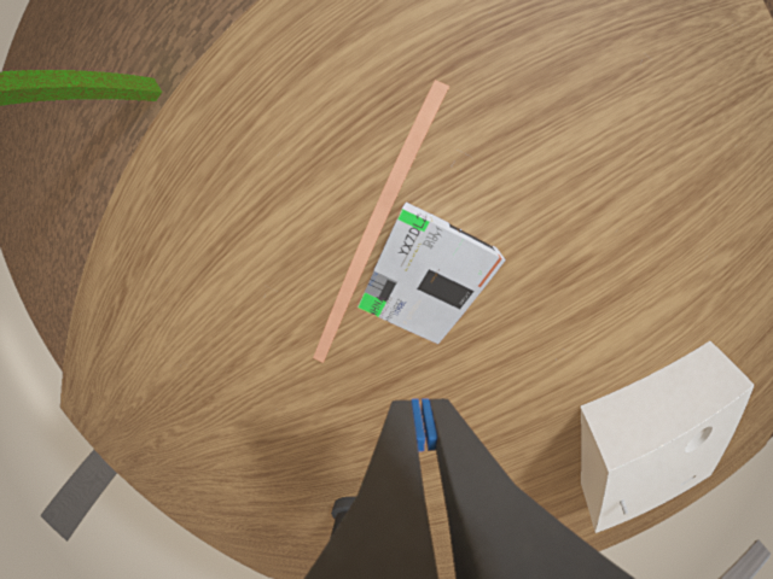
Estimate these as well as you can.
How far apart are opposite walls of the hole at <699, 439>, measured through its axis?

33 mm

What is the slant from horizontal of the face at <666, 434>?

89°

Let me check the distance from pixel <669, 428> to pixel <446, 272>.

236 mm

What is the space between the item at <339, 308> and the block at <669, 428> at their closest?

235 mm

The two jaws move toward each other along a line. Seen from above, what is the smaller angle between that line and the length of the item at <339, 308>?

65°

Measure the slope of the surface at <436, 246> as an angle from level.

17°

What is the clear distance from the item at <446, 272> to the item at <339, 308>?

7 mm

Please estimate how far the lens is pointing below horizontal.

65°

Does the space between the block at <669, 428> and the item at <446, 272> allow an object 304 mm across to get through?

No

